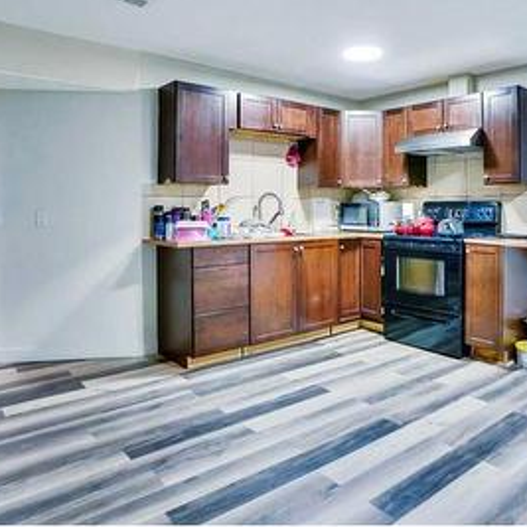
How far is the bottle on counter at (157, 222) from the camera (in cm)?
391.2
